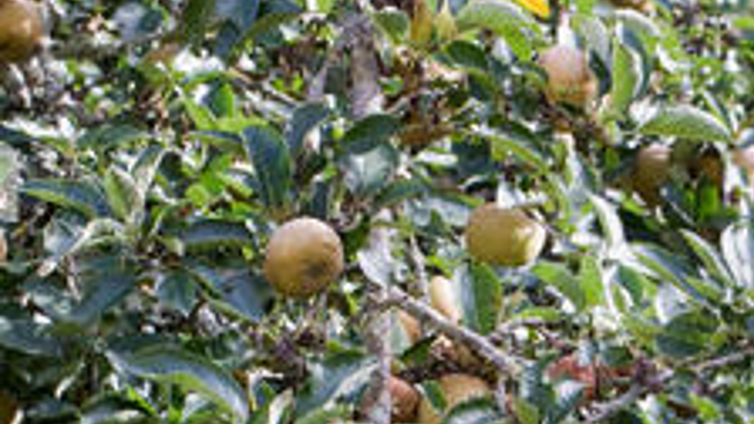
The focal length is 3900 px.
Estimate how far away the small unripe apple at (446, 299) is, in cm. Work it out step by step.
Edges: (440, 275), (452, 323)
Real size ≈ 4.2 cm
Apparent size = √((452 − 440)² + (323 − 275)²) = 49 px
Depth = focal length × real size / apparent size = 3900 × 4.2 / 49 = 334.3 cm
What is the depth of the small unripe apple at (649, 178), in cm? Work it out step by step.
Edges: (656, 143), (648, 205)
Real size ≈ 6.3 cm
Apparent size = √((656 − 648)² + (205 − 143)²) = 63 px
Depth = focal length × real size / apparent size = 3900 × 6.3 / 63 = 390.0 cm
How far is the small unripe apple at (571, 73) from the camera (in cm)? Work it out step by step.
Edges: (568, 45), (568, 106)
Real size ≈ 5.4 cm
Apparent size = 106 − 45 = 61 px
Depth = focal length × real size / apparent size = 3900 × 5.4 / 61 = 345.2 cm
